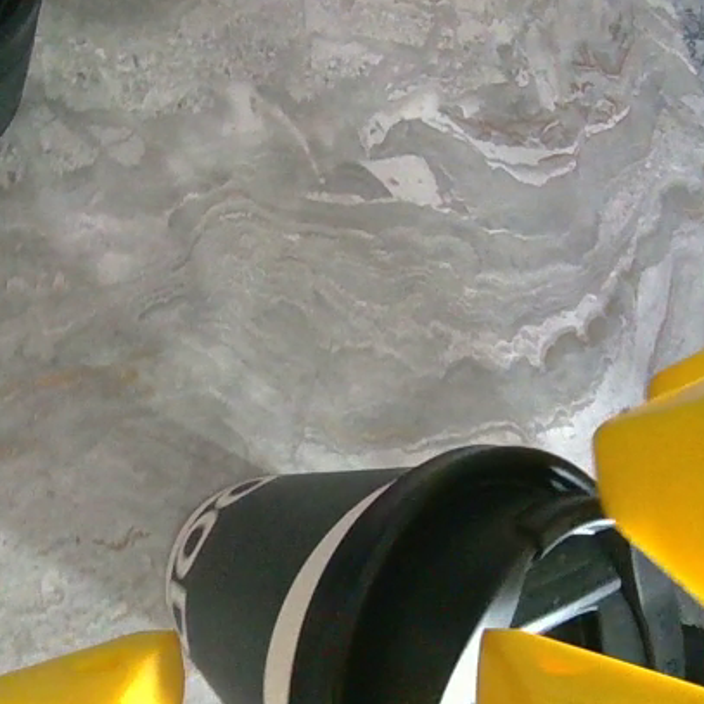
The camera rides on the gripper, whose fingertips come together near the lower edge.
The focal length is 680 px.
How far off is the round black lid at x=402, y=642 from whoever took this picture? No need to be exact. Tell me briefly.
Answer: About 4 inches from the camera.
